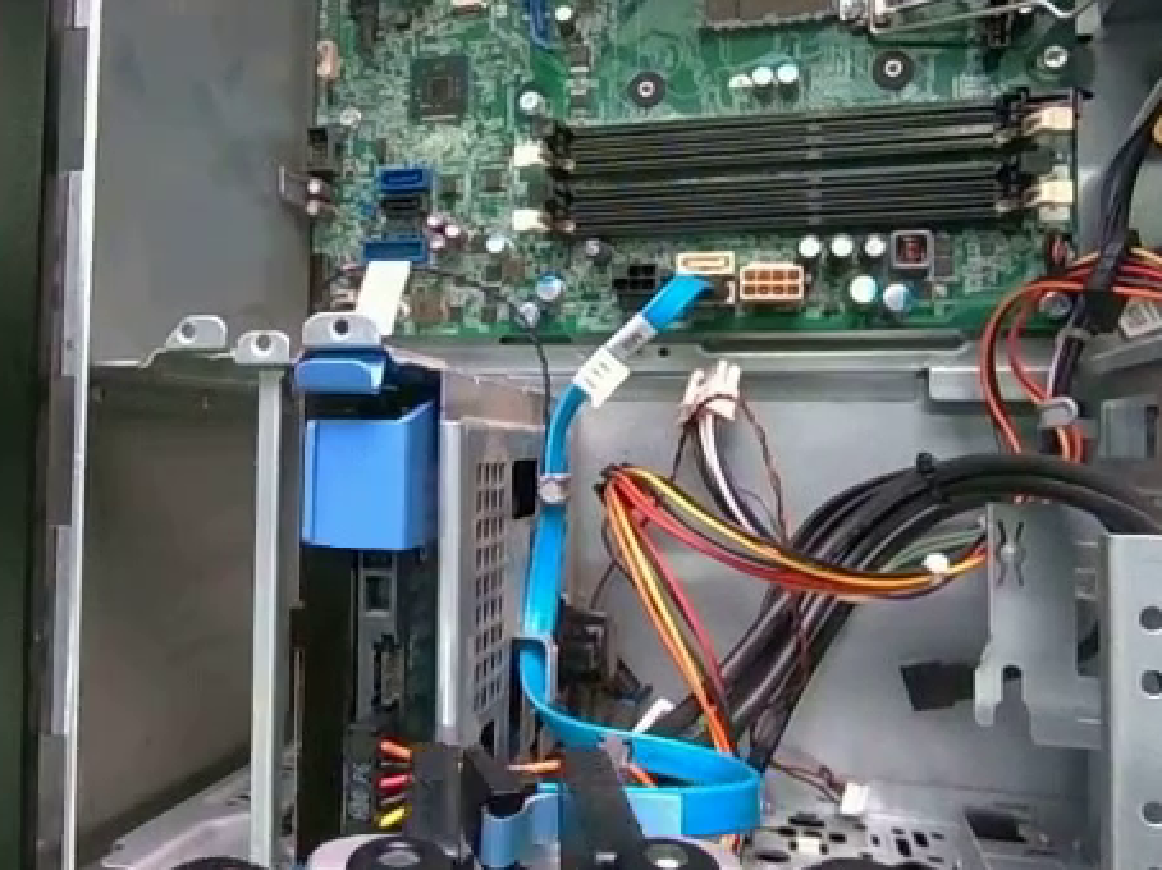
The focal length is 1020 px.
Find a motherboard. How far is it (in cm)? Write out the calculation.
Position in the image: (625, 57)
Edge pixels: (318, 55), (1071, 55)
Size in pixels = 1071 - 318 = 753 px
Physical size ≈ 24.0 cm
Distance = focal length * physical size / size in pixels = 1020 * 24.0 / 753 = 32.5 cm
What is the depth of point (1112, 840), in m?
0.158
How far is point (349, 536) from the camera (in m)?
0.205
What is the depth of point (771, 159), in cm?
31.3
